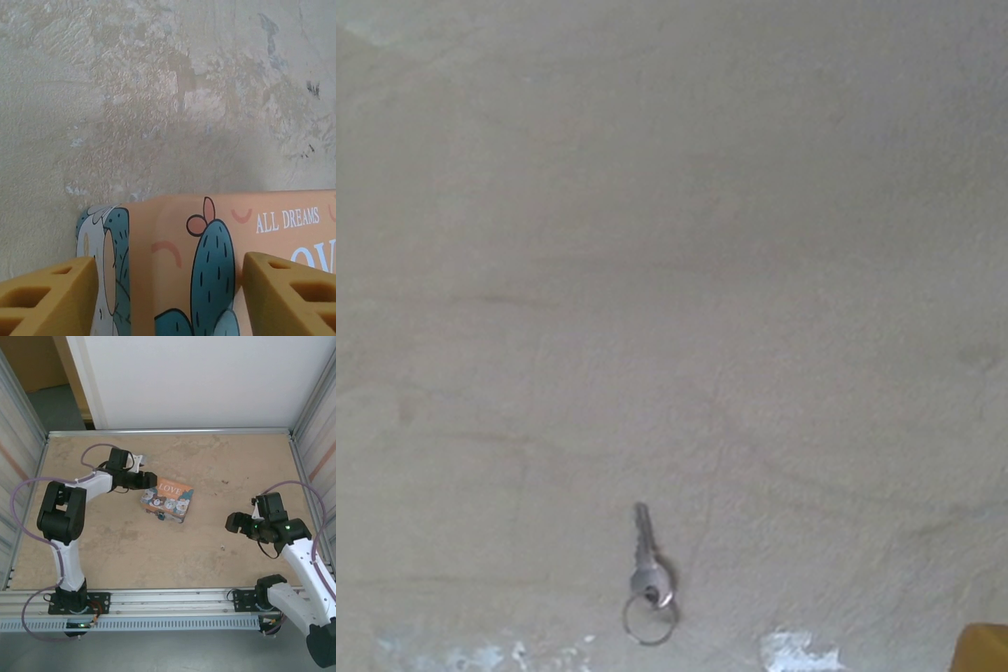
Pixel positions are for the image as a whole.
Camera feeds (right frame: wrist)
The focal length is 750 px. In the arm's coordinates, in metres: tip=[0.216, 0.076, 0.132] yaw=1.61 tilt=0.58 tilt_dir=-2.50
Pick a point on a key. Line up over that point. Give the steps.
Key: pixel (649, 577)
Where the gripper would land: (780, 512)
Error right in the image ≈ -0.038 m
Error up in the image ≈ -0.022 m
Image right, in the arm's axes = (cos(yaw), sin(yaw)) = (cos(1.61), sin(1.61)) = (-0.039, 0.999)
Image up, in the arm's axes = (-sin(yaw), cos(yaw)) = (-0.999, -0.039)
Move = error right × image right + error up × image up = -0.038 × (-0.039, 0.999) + (-0.022) × (-0.999, -0.039) = (0.023, -0.037) m
Goal = tip + move = (0.216, 0.076) + (0.023, -0.037) = (0.239, 0.039) m
Distance to move = √(0.023² + (-0.037)²) = 0.044 m
Lined up already (within 0.02 m)? 0.044 ≥ 0.02, so no
